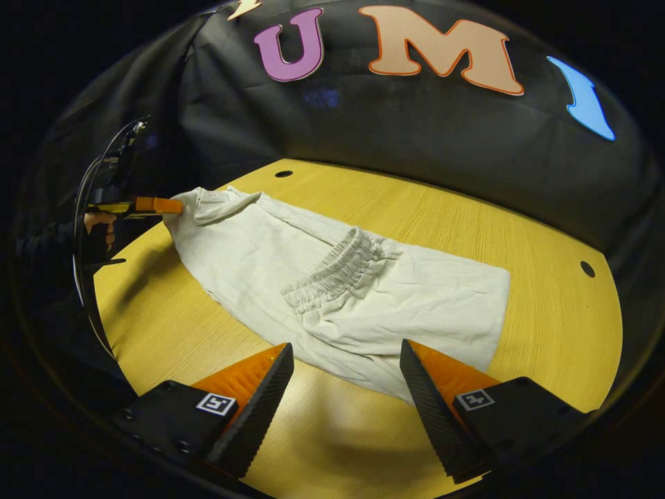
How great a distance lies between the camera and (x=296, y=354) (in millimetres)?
201

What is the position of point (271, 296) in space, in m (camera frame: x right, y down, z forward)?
(-0.078, 0.067, 0.267)

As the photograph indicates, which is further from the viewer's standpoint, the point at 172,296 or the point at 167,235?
the point at 167,235

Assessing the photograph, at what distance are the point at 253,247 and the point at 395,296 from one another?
0.244 metres

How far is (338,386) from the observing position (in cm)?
17.5

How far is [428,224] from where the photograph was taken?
0.380m

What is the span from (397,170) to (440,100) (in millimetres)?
241

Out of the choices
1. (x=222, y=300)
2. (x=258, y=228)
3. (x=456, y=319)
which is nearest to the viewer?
(x=456, y=319)

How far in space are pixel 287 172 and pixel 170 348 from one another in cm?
60.4

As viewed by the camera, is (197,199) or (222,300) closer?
(222,300)

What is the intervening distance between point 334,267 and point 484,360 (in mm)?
189

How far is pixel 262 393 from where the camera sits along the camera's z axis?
0.081 meters

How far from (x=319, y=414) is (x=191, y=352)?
6.89 inches

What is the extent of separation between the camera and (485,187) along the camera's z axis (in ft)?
1.381

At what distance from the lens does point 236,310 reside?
253 mm

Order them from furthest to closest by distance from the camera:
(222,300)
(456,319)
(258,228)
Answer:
(258,228), (222,300), (456,319)

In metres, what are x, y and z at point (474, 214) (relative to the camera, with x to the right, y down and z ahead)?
(0.301, -0.087, 0.399)

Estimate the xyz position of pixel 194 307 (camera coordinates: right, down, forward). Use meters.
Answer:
(-0.198, 0.091, 0.264)

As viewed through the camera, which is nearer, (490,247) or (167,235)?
(490,247)

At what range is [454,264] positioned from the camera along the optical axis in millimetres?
252

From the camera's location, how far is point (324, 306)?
0.743ft

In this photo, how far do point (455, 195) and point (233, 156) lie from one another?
75.2 centimetres

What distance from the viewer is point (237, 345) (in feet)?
0.713
